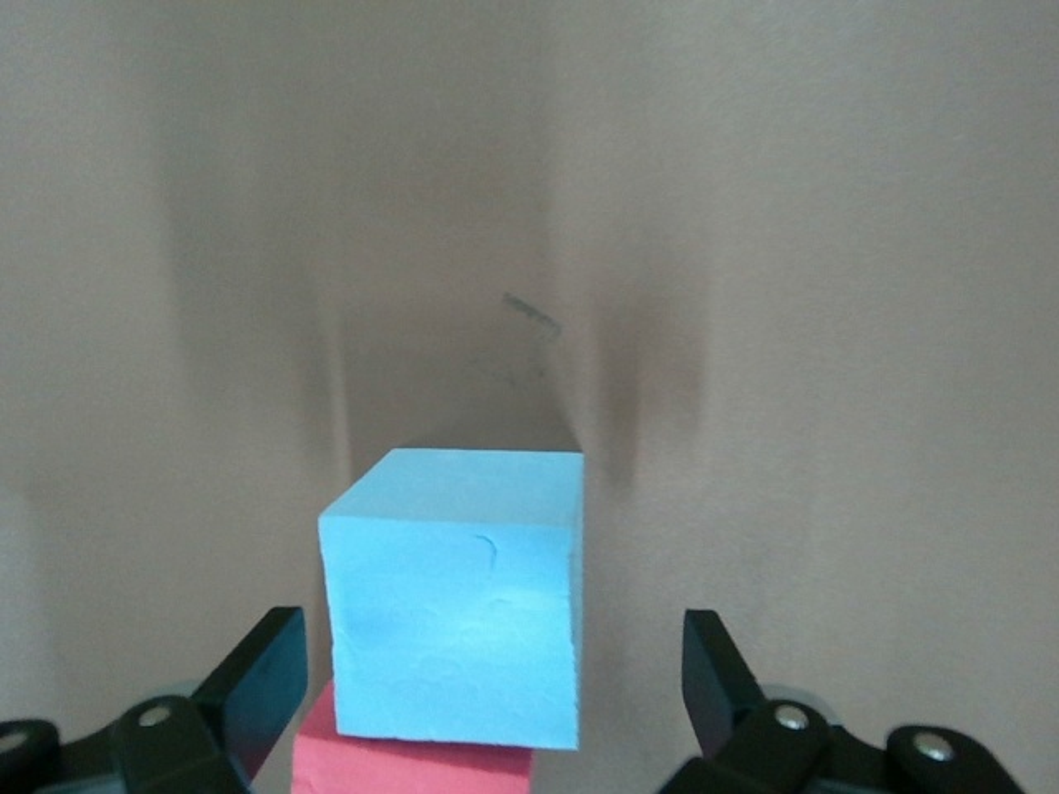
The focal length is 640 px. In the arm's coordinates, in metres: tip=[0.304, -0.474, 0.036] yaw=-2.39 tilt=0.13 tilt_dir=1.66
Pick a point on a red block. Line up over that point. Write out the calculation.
Red block: pixel (414, 770)
Spot straight below the gripper: (494, 646)
Gap right in the image ≈ -0.016 m
Gap up in the image ≈ -0.019 m
Image right, in the arm's axes = (cos(yaw), sin(yaw)) = (cos(-2.39), sin(-2.39)) = (-0.731, -0.683)
Image up, in the arm's axes = (-sin(yaw), cos(yaw)) = (0.683, -0.731)
Move = gap right × image right + gap up × image up = -0.016 × (-0.731, -0.683) + (-0.019) × (0.683, -0.731) = (-0.001, 0.025) m
Target = tip + move = (0.304, -0.474) + (-0.001, 0.025) = (0.303, -0.449) m
Length of the move = √((-0.001)² + 0.025²) = 0.025 m
Lined up already (within 0.02 m)? 0.025 ≥ 0.02, so no
